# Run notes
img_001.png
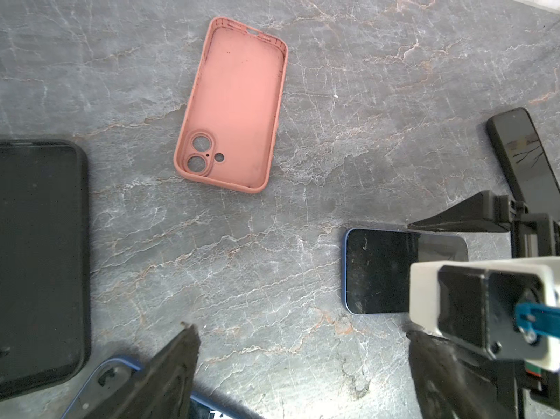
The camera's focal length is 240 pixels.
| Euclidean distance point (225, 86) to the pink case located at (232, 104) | 1.8 centimetres. |
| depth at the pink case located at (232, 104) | 21.8 centimetres. |
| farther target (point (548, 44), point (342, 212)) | Point (548, 44). |
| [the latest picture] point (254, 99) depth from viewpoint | 22.3 centimetres. |
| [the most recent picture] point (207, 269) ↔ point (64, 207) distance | 10.3 centimetres. |
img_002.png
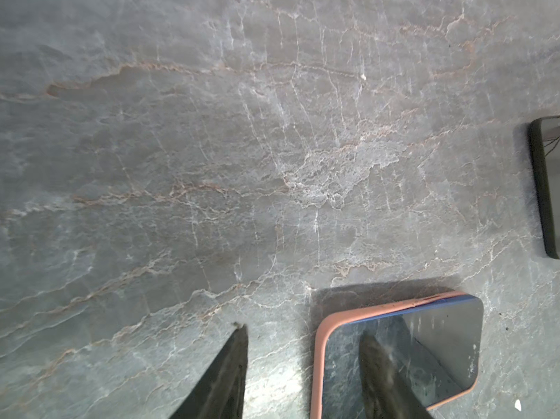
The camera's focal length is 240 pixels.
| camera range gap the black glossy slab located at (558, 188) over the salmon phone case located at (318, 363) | 9.2 centimetres. |
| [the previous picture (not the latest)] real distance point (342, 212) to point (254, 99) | 13.1 centimetres. |
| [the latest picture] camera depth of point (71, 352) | 11.5 centimetres. |
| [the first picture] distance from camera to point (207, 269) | 19.2 centimetres. |
